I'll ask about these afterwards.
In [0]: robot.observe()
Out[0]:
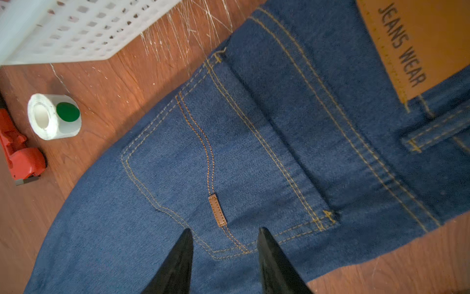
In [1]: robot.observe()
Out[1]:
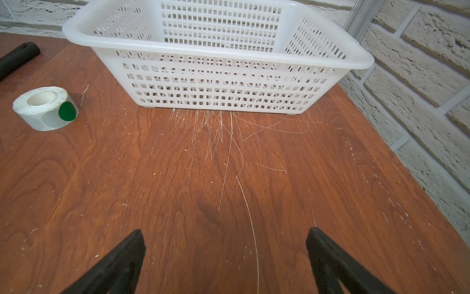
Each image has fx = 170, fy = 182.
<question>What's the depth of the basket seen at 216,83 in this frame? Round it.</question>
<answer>21 cm.</answer>
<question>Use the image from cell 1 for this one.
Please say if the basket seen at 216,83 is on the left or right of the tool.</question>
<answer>Left.</answer>
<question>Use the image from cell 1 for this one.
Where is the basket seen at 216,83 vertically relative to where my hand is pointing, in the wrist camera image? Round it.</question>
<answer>Up: 6 cm.</answer>
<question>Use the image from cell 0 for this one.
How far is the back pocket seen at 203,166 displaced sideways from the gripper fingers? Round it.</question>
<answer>Left: 2 cm.</answer>
